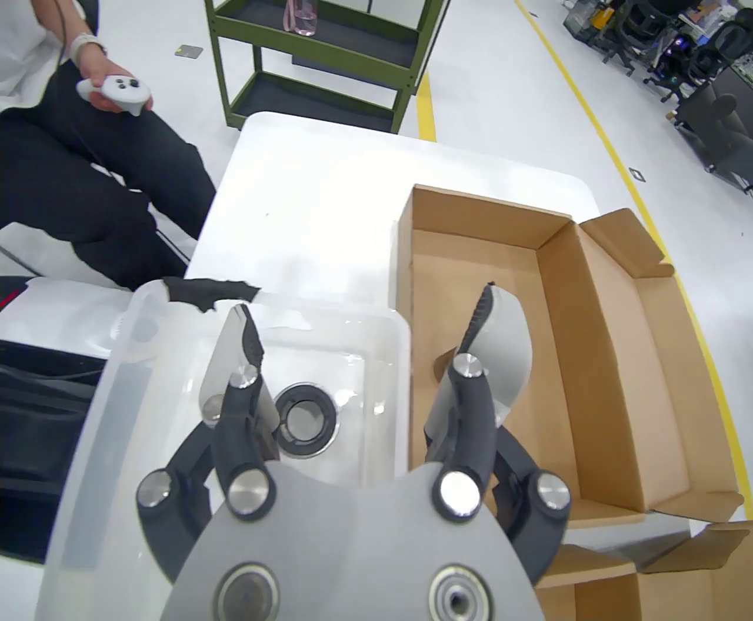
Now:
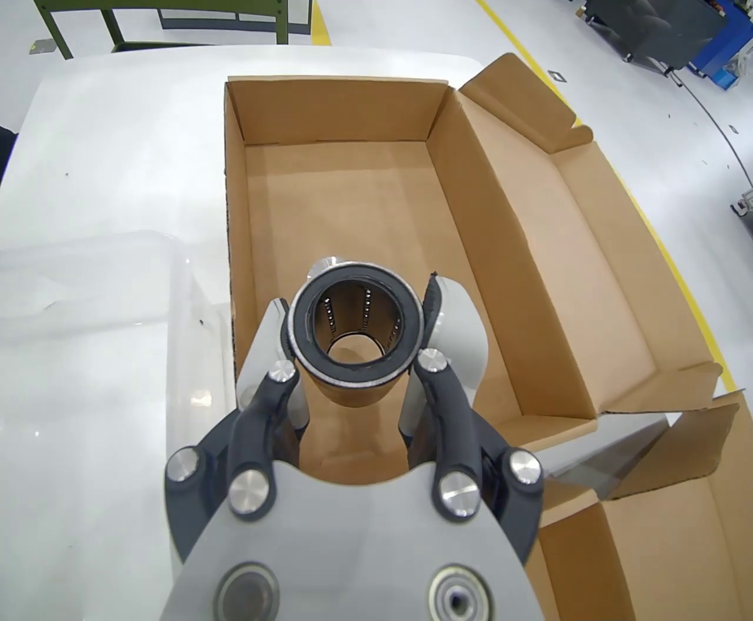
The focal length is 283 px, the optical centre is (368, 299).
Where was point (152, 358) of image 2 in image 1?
[318, 376]
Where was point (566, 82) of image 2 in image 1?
[645, 181]
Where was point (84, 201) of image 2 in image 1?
[280, 239]
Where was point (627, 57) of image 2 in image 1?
[709, 168]
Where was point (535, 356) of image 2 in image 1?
[603, 453]
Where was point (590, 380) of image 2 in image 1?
[645, 483]
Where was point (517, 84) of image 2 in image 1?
[624, 228]
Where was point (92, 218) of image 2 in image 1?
[285, 255]
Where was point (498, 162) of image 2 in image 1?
[601, 291]
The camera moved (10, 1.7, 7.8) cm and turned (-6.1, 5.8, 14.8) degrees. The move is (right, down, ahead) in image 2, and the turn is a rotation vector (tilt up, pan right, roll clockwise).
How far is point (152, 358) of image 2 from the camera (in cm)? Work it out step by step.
Match in image 1: (318, 376)
Lens distortion: small
With the camera's turn undone = (318, 376) rotated by (6.1, -5.8, -14.8) degrees = (307, 360)
Shift in x = 307 − 152 = 155 px
Pixels from centre = 307 − 368 = -61 px
Depth = (focal length × move right − pixels from centre × move ahead) / shift = (283 × 10 − (-61) × 7.8) / 155 = (2830 − (-475.8)) / 155 = 3305.8 / 155 = 21.3 cm
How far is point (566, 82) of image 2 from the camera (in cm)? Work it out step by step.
Match in image 1: (645, 181)
Lens distortion: too large to triangulate
Estimated depth ≈ 162.5 cm
